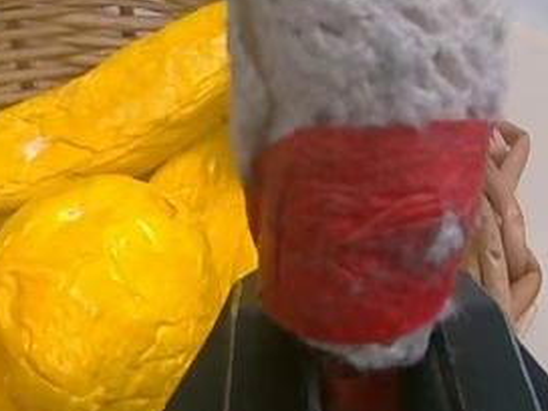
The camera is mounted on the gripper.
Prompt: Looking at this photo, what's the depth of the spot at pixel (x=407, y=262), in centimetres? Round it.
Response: 6

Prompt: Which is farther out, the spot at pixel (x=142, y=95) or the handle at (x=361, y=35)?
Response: spot at pixel (x=142, y=95)

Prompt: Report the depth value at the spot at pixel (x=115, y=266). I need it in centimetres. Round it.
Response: 13

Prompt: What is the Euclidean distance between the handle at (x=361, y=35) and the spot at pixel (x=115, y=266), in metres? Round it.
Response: 0.09

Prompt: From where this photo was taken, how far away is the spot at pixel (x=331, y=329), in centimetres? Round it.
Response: 6

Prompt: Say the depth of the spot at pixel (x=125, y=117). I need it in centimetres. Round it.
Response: 20

